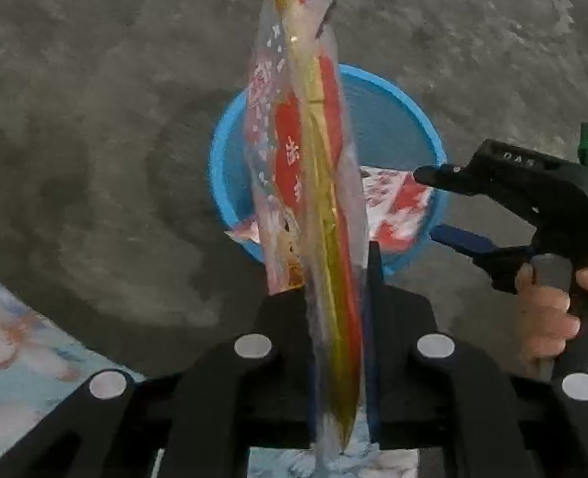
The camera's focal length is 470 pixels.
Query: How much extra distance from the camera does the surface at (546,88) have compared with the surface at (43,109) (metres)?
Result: 0.136 m
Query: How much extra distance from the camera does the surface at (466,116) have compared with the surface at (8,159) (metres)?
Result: 0.119 m
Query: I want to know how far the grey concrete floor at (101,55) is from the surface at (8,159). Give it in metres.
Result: 0.239 m
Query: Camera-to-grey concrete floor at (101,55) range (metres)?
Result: 0.713 m
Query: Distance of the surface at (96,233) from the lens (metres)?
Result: 0.642 m
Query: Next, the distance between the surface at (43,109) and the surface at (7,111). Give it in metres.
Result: 0.073 m
